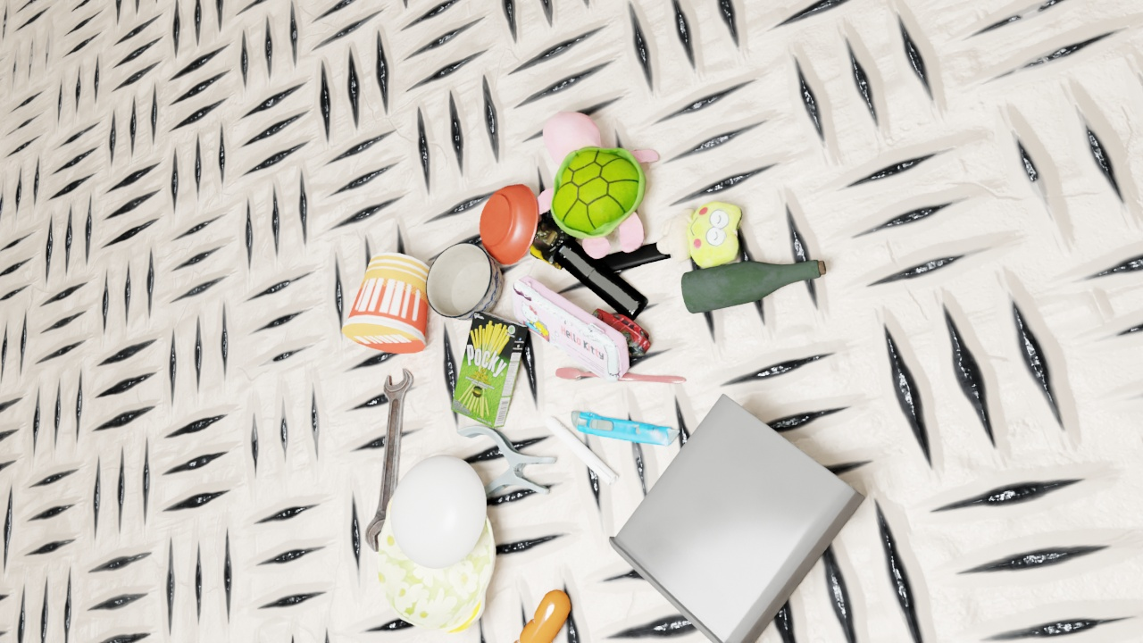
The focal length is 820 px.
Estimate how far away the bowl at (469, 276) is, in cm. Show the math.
Edges: (426, 281), (503, 281)
Actual span ≈ 11.4 cm
Apparent span = 503 - 426 = 77 px
Depth = focal length * actual span / apparent span = 820 * 11.4 / 77 = 121.4 cm
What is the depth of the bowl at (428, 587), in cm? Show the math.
Edges: (377, 571), (494, 571)
Actual span ≈ 15.9 cm
Apparent span = 494 - 377 = 117 px
Depth = focal length * actual span / apparent span = 820 * 15.9 / 117 = 111.4 cm
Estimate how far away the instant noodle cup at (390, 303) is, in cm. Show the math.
Edges: (386, 253), (386, 352)
Actual span ≈ 15.2 cm
Apparent span = 352 - 253 = 99 px
Depth = focal length * actual span / apparent span = 820 * 15.2 / 99 = 125.9 cm
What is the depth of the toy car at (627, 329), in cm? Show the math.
Edges: (600, 308), (644, 354)
Actual span ≈ 8.5 cm
Apparent span = sqrt((644 - 600)^2 + (354 - 308)^2) = 64 px
Depth = focal length * actual span / apparent span = 820 * 8.5 / 64 = 108.9 cm
